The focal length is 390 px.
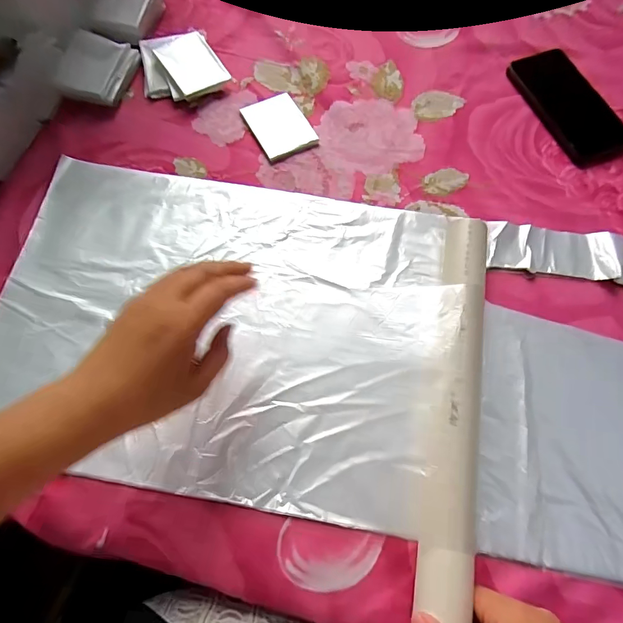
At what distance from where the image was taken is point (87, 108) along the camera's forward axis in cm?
44.1

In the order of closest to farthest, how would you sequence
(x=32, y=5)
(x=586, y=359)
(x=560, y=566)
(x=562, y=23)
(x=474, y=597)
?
(x=474, y=597), (x=560, y=566), (x=586, y=359), (x=32, y=5), (x=562, y=23)

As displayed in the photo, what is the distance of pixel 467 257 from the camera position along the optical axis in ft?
1.140

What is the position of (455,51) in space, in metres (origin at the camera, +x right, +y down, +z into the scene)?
(0.185, -0.334, 0.498)

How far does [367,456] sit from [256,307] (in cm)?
16.8

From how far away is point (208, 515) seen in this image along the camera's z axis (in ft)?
1.030

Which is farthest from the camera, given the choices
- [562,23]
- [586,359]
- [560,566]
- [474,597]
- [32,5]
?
[562,23]

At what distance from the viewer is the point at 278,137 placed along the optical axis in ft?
1.435

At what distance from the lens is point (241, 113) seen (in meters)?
0.453

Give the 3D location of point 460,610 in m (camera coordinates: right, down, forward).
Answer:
(0.101, 0.204, 0.264)

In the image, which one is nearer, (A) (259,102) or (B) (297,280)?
(B) (297,280)

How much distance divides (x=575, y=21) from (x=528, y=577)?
0.645 metres

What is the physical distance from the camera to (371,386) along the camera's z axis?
342 mm

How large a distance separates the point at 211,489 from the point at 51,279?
0.253 metres

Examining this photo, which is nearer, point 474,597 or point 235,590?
point 474,597

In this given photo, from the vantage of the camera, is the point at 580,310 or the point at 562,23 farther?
the point at 562,23

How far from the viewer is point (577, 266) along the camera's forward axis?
0.386 meters

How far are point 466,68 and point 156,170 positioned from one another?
1.314 ft

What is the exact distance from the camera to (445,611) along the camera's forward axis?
26.5cm

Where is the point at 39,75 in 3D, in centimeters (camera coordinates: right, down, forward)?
(-28.9, -25.0, 41.1)

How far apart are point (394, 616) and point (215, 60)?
58.3 centimetres

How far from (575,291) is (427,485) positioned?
244 mm

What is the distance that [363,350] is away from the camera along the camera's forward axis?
34.9cm
